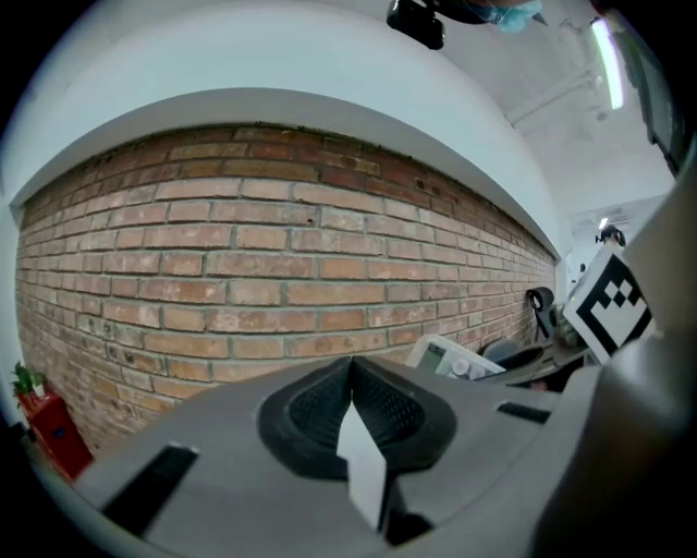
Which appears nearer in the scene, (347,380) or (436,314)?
(347,380)

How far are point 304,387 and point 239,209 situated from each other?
0.37m

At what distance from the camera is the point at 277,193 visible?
1.068 ft

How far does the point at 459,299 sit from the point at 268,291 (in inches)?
22.49

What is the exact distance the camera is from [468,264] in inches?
20.66

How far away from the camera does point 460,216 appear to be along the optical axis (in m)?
0.52

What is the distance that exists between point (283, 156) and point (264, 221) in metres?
0.18

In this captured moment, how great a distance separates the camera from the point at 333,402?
0.275 ft

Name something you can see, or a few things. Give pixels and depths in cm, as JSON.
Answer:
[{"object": "calculator", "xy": [449, 356], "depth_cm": 15.5}]

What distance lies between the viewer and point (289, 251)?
1.092 feet

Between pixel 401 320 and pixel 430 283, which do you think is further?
pixel 430 283

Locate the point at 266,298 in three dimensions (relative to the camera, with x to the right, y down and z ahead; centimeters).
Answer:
(-16.7, 4.1, 31.1)

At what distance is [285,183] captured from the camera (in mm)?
332

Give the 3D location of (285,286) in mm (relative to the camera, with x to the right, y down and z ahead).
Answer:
(-129, 17, 326)

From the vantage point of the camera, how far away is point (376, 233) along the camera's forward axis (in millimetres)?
400

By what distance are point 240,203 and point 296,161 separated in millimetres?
167

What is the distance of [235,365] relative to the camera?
280 millimetres

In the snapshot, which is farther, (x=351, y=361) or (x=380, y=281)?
(x=380, y=281)
